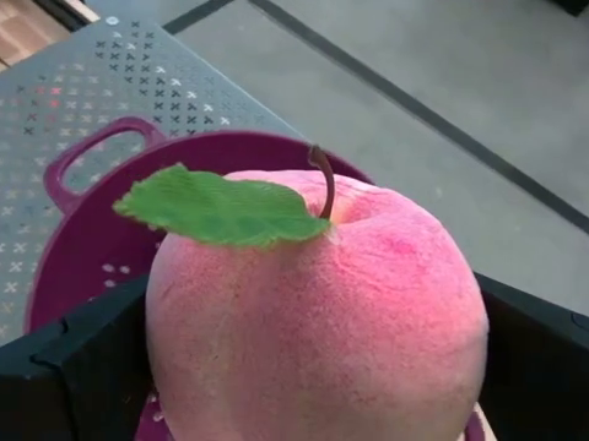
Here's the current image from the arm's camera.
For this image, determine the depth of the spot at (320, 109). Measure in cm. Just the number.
156.7
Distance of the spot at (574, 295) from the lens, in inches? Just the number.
53.6
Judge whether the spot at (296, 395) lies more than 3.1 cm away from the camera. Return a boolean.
true
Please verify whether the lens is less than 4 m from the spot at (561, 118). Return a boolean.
true
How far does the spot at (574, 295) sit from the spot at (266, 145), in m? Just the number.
1.533
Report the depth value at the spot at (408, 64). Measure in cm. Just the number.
175.7
